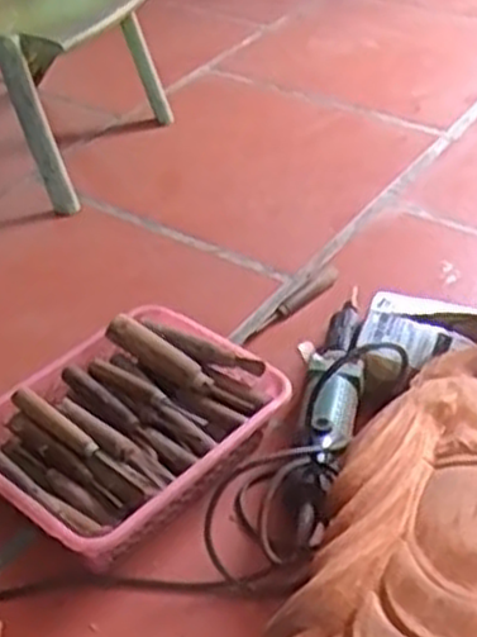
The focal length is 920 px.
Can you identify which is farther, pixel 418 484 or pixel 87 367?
pixel 87 367

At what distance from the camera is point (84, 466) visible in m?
0.96

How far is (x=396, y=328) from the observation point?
108.5 centimetres

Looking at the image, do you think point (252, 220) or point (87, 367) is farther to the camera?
point (252, 220)

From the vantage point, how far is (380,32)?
1.98 metres

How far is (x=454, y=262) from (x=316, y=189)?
26.4 cm

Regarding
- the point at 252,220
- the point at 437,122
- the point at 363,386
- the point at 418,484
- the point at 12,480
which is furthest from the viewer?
the point at 437,122

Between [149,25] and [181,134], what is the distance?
17.35 inches

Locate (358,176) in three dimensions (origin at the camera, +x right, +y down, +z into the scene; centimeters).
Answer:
(19.3, -23.1, 153.2)

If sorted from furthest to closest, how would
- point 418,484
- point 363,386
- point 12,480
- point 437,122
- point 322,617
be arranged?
point 437,122
point 363,386
point 12,480
point 418,484
point 322,617

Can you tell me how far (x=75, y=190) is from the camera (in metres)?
1.44

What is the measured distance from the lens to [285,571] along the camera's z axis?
0.90 meters

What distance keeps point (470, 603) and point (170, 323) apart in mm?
511

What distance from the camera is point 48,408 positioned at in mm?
984

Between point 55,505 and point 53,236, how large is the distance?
574 millimetres

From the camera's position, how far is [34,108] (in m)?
1.30

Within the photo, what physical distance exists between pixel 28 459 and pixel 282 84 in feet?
3.41

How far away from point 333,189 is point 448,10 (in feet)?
2.64

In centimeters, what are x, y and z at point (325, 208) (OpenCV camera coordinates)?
(13.4, -17.2, 146.5)

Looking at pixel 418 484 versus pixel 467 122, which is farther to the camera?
pixel 467 122

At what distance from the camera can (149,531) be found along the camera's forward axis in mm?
948

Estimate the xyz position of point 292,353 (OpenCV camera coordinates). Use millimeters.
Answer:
(67, 45, 1183)

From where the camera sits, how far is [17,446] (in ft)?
3.27
